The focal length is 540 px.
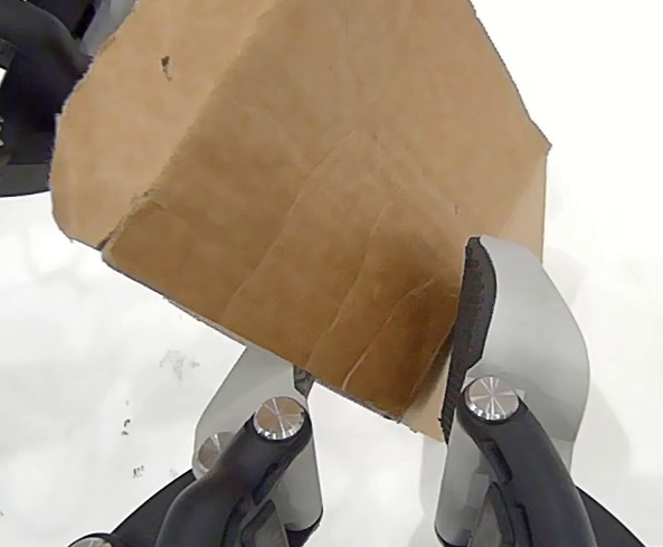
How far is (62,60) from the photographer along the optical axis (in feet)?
0.359

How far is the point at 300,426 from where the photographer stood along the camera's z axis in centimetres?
8.7

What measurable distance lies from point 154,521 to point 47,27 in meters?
0.091

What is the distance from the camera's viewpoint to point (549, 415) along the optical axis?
3.22 inches

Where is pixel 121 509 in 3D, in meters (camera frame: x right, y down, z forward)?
(-0.090, 0.099, 0.234)

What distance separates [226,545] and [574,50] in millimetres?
244

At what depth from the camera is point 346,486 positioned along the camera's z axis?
0.665ft

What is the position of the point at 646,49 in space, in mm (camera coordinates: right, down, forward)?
(136, -99, 220)

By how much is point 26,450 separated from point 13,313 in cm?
7.3

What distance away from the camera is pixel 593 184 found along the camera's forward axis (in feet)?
0.684

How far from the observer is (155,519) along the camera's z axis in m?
0.085

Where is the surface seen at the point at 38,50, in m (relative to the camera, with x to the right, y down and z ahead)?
(-0.056, -0.042, 0.107)

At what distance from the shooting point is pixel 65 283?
29.2 cm

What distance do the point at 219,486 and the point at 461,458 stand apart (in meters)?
0.036

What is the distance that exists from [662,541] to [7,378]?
29.6cm

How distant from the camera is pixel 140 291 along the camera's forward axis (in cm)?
27.2

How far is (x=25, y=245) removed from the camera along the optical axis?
1.023 feet

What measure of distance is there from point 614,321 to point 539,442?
0.442 feet
